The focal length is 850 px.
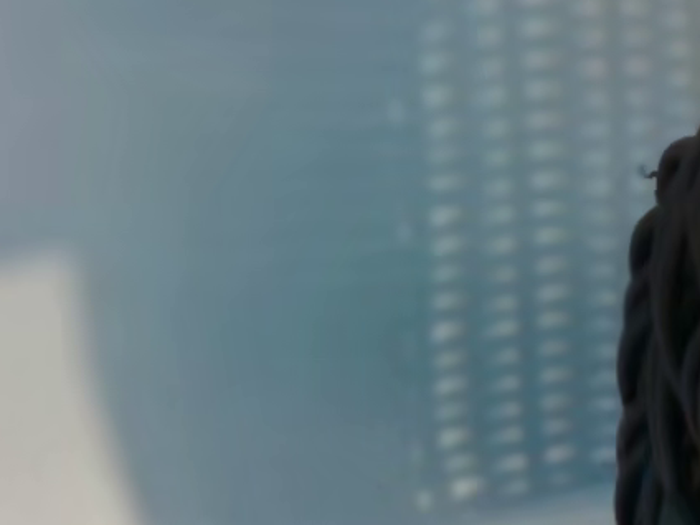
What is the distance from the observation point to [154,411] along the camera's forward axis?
167 millimetres

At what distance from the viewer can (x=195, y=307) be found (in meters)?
0.168

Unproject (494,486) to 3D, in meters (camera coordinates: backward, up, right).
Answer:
(-0.198, -0.052, 0.034)

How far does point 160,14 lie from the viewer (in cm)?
15.9

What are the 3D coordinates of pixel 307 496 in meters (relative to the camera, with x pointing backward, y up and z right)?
(-0.181, -0.049, -0.009)

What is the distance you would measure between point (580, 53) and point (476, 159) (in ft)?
0.117

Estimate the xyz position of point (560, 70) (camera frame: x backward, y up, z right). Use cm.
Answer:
(-19.2, 4.3, 4.8)

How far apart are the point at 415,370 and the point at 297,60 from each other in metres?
0.071

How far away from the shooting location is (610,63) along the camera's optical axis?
0.643 feet

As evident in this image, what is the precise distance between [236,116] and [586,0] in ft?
0.281

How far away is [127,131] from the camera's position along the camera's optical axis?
0.159 meters

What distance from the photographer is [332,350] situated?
0.180m

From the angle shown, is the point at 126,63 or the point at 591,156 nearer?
the point at 126,63

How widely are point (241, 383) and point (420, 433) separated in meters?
0.043

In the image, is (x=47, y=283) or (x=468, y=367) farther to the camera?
(x=468, y=367)

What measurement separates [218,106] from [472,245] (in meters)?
0.063

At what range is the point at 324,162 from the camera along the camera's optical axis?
174 millimetres

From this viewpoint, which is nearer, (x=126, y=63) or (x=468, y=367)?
(x=126, y=63)

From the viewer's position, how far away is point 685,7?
201mm

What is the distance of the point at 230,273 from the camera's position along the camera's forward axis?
169 mm

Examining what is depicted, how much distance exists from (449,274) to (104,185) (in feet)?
0.245
